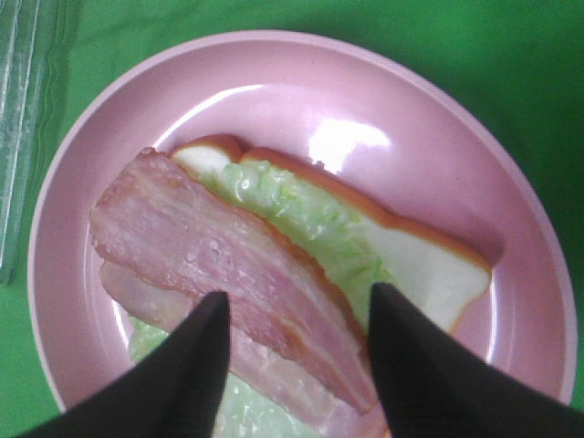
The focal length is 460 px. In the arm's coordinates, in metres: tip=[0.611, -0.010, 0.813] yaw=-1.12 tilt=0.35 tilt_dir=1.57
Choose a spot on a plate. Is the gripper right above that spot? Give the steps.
Plate: pixel (321, 99)
Where the gripper would land: (326, 270)
Error right in the picture ≈ -0.010 m
Error up in the picture ≈ 0.058 m
Picture right, in the arm's axes = (cos(yaw), sin(yaw)) = (cos(-1.12), sin(-1.12)) = (0.436, -0.900)
Picture up, in the arm's axes = (-sin(yaw), cos(yaw)) = (0.900, 0.436)
Move = error right · picture right + error up · picture up = -0.010 · (0.436, -0.900) + 0.058 · (0.900, 0.436) = (0.048, 0.034) m
Goal = tip + move = (0.611, -0.010) + (0.048, 0.034) = (0.659, 0.024) m
Distance to move = √(0.048² + 0.034²) = 0.059 m
Lined up (within 0.02 m)? 0.059 ≥ 0.02, so no
